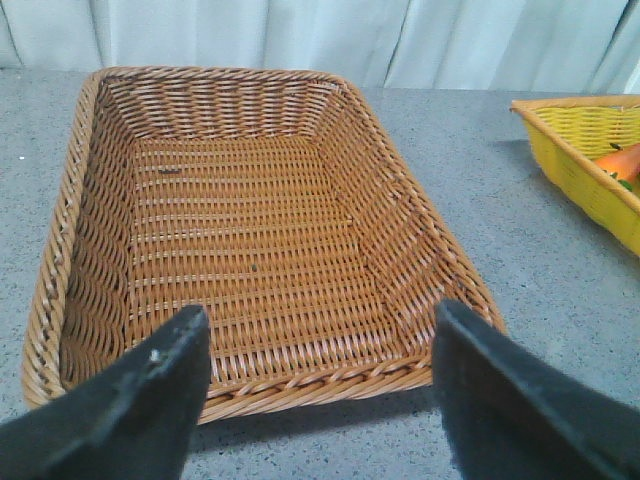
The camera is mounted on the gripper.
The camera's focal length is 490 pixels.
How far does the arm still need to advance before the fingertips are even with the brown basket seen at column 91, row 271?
approximately 16.3 cm

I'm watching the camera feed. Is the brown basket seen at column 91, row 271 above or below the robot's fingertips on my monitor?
above

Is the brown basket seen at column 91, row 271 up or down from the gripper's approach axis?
down

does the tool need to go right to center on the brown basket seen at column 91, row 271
no

